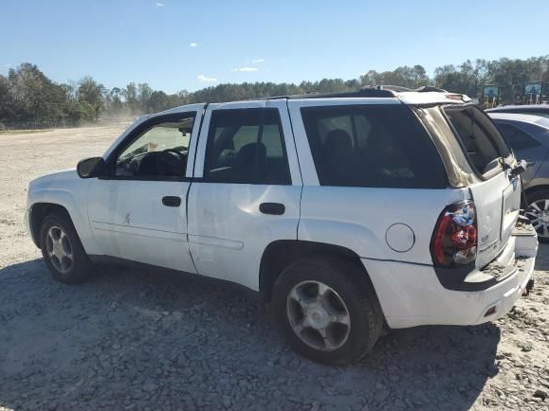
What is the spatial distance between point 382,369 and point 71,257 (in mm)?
3352

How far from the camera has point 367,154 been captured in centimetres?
303

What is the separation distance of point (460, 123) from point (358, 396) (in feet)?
6.39

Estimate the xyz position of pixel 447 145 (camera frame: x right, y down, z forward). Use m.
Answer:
(1.04, -0.36, 2.80)

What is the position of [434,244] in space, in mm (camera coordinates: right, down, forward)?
(923, 226, 2680)

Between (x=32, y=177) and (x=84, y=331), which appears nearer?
(x=84, y=331)

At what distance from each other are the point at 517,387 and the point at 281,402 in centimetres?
151

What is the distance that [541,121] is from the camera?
6.05 m

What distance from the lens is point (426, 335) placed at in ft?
11.9

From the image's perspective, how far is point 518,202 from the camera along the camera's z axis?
363 cm

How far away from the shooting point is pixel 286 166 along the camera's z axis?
10.7 feet

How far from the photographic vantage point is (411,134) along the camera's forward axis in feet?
9.29

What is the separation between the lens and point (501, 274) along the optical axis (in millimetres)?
2898

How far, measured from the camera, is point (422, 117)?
2837 millimetres

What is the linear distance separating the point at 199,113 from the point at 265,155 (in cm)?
81

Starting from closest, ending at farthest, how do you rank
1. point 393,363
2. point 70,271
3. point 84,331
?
1. point 393,363
2. point 84,331
3. point 70,271

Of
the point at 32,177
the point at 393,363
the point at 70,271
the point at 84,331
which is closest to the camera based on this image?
the point at 393,363

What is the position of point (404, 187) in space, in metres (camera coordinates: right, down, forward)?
(0.78, -0.11, 2.80)

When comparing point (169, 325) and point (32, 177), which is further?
point (32, 177)

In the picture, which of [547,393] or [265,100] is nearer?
[547,393]

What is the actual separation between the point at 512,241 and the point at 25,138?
42521 millimetres

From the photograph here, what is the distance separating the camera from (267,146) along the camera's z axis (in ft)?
11.4

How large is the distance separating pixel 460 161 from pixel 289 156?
1.12 m
